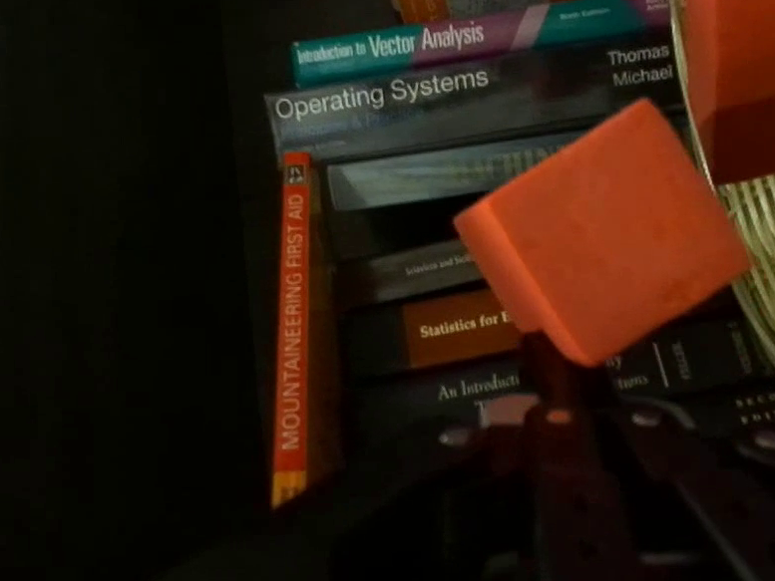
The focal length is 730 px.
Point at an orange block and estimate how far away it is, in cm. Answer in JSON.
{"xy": [603, 245], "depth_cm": 14.4}
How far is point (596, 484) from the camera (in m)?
0.100
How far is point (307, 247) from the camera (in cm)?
28.8
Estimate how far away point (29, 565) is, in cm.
24.9
